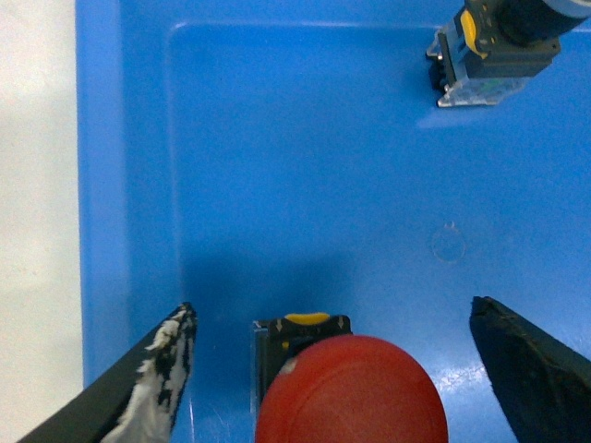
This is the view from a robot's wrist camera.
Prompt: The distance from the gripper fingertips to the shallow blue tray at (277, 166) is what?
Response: Looks like 0.072 m.

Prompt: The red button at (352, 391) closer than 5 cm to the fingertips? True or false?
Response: true

